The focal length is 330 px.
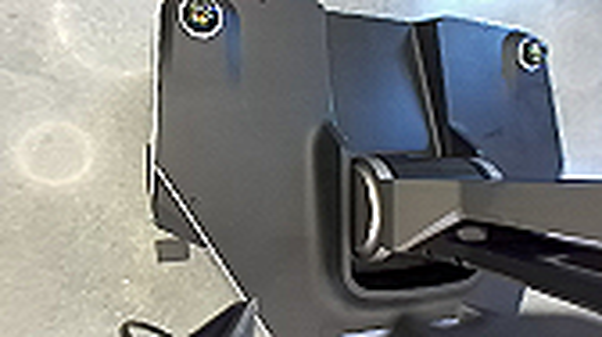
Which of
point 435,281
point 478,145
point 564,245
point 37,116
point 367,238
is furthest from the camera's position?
point 37,116

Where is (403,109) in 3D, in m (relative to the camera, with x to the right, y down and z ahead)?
(0.164, -0.095, 0.520)

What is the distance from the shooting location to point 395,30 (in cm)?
55.8

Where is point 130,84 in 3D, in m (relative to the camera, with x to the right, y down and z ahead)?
(-0.349, -0.173, 0.667)

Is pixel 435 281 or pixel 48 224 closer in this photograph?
pixel 435 281

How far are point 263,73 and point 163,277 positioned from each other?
495 millimetres

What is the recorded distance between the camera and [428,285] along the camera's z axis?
1.384 feet

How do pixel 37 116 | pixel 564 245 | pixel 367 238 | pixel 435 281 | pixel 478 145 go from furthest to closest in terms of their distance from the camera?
pixel 37 116 > pixel 478 145 > pixel 435 281 > pixel 367 238 > pixel 564 245

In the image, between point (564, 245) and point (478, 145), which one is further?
point (478, 145)

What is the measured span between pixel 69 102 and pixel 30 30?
15.0 centimetres

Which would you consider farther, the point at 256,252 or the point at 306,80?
the point at 306,80

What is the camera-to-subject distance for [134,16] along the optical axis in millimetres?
663

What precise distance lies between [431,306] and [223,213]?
1.003ft

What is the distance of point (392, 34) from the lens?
0.553 m

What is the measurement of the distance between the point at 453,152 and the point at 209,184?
14.17 inches

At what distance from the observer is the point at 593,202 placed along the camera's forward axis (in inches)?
7.60

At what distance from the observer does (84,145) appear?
648 millimetres

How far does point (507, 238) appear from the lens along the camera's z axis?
275 mm

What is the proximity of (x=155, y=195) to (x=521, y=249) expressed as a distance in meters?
0.375

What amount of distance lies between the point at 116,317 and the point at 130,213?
0.692ft

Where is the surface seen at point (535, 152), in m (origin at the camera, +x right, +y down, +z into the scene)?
(0.390, -0.027, 0.540)

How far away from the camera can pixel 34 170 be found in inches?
24.70

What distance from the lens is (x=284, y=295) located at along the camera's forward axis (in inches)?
15.28
